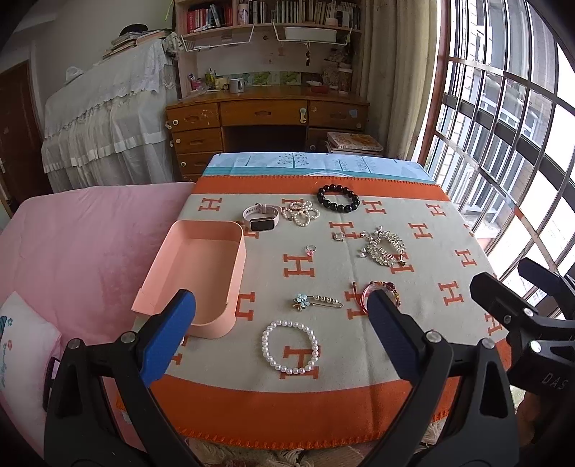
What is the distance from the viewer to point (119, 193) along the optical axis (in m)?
0.73

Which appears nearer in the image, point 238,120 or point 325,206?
point 325,206

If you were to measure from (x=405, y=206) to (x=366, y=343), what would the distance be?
333mm

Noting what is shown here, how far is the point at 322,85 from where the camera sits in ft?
4.31

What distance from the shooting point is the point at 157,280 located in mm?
295

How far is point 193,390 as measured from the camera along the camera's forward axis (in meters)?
0.20

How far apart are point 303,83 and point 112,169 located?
159.3cm

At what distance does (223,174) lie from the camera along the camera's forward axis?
0.55m

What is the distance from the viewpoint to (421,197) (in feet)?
1.57

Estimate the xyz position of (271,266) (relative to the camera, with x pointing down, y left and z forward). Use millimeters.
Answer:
(61, 18, 338)

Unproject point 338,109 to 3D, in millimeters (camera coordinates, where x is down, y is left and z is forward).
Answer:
(-665, -311, 1088)

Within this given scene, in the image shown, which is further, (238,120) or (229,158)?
(238,120)

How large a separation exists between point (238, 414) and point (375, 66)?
1.50m

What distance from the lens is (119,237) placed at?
557 millimetres

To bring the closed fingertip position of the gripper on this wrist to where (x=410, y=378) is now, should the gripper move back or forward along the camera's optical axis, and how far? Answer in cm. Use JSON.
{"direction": "back", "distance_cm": 7.4}

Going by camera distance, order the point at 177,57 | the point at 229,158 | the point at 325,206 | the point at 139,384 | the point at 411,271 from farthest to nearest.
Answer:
the point at 177,57, the point at 229,158, the point at 325,206, the point at 411,271, the point at 139,384

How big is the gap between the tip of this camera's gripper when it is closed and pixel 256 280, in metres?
0.20

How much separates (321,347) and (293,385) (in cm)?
6.0

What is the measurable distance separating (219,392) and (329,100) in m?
1.28

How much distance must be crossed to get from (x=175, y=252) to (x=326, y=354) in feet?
0.95

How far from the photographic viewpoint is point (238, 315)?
27.7 centimetres

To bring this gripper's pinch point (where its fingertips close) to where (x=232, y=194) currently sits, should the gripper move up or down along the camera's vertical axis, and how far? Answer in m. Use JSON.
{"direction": "up", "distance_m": 0.109}

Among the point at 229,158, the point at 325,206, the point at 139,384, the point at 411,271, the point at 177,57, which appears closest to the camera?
the point at 139,384

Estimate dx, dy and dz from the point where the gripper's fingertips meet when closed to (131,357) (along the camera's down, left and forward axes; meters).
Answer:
(0.010, 0.052, -0.078)

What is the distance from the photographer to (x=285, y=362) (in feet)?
0.75

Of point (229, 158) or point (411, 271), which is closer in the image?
point (411, 271)

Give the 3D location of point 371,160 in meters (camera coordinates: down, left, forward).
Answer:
(-0.207, -0.271, 0.620)
